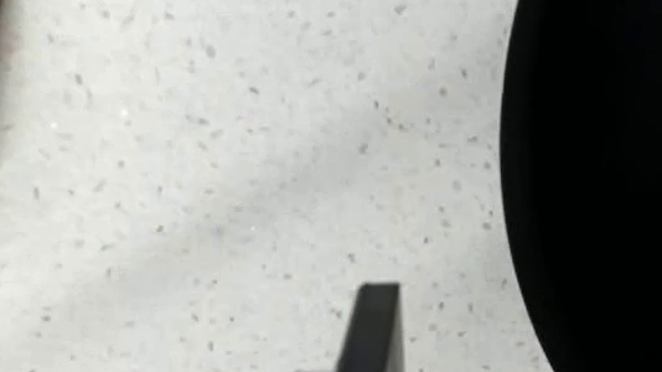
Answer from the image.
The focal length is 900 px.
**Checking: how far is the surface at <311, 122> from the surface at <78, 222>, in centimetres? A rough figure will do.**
About 8 cm apart.

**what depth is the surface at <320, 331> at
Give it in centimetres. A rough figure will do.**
Roughly 30 cm.

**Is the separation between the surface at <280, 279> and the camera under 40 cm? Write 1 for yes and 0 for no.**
1

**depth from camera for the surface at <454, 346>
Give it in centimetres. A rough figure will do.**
30 cm from the camera.

